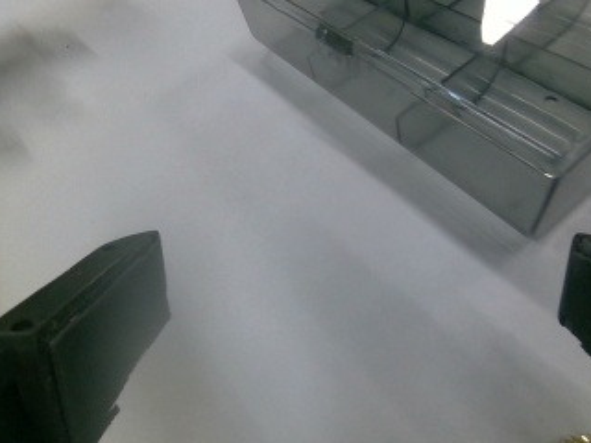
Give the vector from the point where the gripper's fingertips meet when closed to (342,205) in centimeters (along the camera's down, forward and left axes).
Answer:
(-1.3, 5.3, -0.2)

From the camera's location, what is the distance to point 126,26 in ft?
0.97

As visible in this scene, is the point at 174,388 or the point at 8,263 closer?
the point at 174,388

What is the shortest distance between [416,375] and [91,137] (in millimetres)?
214

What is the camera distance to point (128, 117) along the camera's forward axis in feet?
0.78

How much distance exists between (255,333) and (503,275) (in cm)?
8.9

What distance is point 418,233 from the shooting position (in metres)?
0.15

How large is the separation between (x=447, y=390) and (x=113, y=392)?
0.308 ft

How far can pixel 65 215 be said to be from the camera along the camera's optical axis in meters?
0.21

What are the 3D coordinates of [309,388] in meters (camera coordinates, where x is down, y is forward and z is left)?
(0.055, 0.131, -0.005)

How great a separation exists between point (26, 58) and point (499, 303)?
0.35 metres

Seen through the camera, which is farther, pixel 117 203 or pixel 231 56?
pixel 231 56

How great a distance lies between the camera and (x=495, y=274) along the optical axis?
5.21 inches

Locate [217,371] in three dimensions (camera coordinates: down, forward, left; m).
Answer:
(0.053, 0.144, 0.027)

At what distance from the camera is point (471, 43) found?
17.9cm

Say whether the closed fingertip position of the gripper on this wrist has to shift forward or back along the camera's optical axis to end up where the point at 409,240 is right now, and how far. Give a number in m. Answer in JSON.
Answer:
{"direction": "forward", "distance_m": 0.037}

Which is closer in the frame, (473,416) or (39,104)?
(473,416)

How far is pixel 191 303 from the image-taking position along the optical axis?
16.1cm

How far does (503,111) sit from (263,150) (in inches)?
4.27

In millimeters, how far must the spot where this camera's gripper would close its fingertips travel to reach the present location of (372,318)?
39

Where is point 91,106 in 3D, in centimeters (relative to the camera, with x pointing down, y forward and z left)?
(-7.1, 25.4, 12.4)

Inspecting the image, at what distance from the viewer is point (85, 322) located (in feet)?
0.21

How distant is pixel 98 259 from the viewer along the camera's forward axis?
0.257 ft

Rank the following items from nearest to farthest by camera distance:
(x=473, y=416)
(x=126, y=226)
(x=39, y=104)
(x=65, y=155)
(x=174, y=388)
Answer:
(x=473, y=416) < (x=174, y=388) < (x=126, y=226) < (x=65, y=155) < (x=39, y=104)

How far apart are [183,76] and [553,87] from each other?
196mm

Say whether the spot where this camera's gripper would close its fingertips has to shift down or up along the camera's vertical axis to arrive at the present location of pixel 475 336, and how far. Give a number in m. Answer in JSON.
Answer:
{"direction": "down", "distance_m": 0.031}

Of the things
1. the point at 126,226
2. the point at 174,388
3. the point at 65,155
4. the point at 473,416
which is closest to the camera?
the point at 473,416
